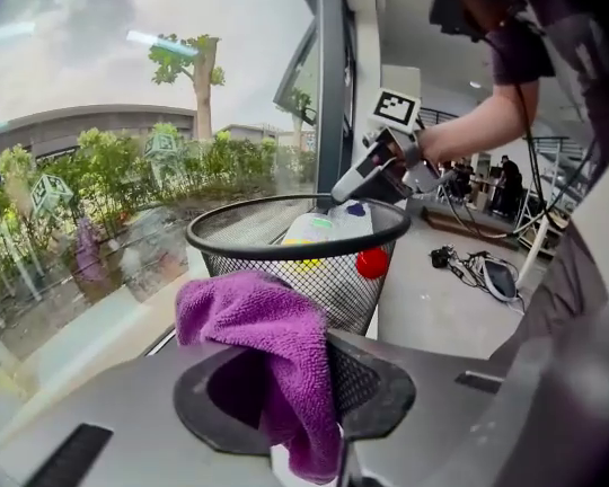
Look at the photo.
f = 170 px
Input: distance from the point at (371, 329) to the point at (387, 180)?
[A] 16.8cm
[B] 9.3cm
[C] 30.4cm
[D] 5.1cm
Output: [C] 30.4cm
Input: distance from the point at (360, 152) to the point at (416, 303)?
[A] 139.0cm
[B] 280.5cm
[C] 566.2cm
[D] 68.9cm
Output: [A] 139.0cm
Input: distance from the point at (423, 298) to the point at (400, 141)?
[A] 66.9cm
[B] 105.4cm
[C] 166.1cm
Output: [B] 105.4cm
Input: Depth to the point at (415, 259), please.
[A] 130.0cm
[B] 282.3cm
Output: [A] 130.0cm
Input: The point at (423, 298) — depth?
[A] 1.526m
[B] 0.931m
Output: [B] 0.931m
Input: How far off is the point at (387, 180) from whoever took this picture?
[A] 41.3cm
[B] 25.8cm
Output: [B] 25.8cm
